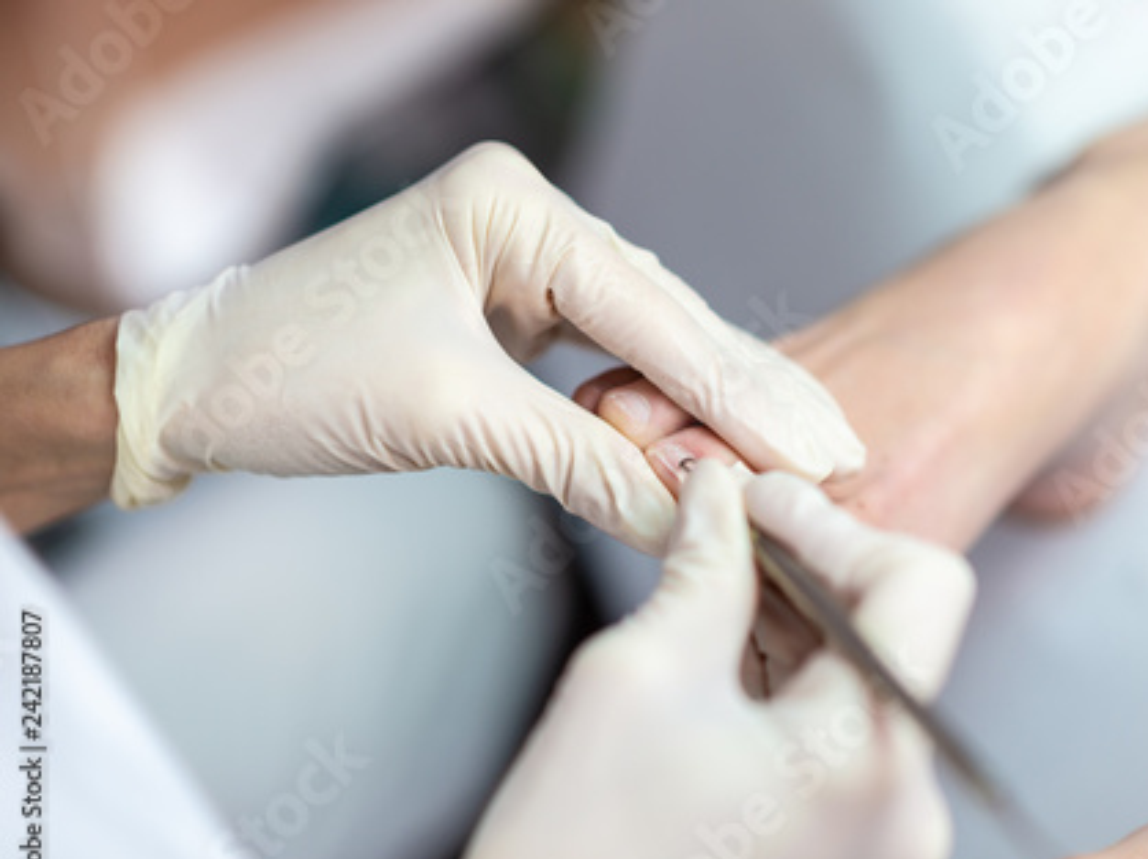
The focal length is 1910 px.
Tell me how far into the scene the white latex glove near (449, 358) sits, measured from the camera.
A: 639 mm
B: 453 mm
B
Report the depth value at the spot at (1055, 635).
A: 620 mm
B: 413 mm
A
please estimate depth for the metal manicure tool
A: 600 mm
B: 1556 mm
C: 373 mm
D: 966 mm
C
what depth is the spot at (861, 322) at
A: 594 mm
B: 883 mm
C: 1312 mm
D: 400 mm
A
